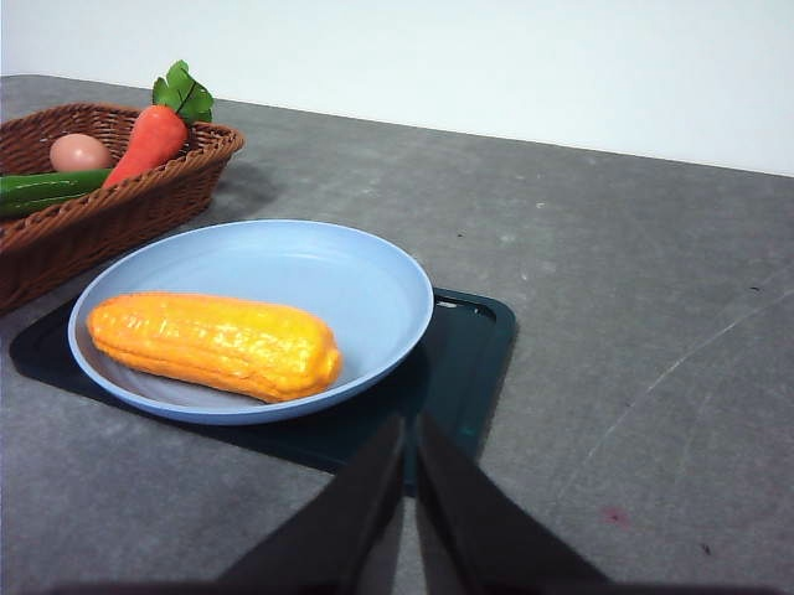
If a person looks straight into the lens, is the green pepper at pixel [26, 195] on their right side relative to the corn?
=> yes
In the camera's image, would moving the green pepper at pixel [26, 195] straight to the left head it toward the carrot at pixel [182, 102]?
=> no
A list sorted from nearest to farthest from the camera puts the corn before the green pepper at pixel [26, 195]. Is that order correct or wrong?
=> correct
